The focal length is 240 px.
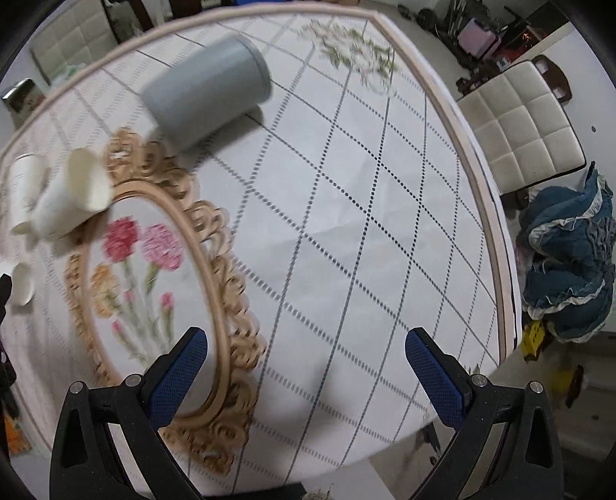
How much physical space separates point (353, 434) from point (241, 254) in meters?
0.226

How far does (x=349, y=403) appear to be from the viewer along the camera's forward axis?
209 millimetres

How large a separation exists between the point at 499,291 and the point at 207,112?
0.408 m

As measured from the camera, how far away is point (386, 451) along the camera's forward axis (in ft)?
0.699

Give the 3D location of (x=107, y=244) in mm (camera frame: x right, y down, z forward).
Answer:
(-201, -16, 178)

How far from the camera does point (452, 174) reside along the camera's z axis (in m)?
0.249

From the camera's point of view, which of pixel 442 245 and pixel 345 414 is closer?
pixel 345 414

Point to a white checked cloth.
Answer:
(347, 215)

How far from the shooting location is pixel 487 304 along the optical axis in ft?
0.815

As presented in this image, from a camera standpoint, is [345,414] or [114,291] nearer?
[114,291]

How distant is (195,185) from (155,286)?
10.1 centimetres

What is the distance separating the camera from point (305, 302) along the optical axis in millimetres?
208

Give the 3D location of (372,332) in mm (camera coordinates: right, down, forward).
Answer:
(64, 70, 217)

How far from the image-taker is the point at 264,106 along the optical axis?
213mm

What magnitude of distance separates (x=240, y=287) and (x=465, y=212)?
0.278m

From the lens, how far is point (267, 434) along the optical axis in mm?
194

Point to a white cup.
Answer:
[71,194]

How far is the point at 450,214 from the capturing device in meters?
0.243

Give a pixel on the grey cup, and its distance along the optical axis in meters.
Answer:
[210, 96], 0.143 meters

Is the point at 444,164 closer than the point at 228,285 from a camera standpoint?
No
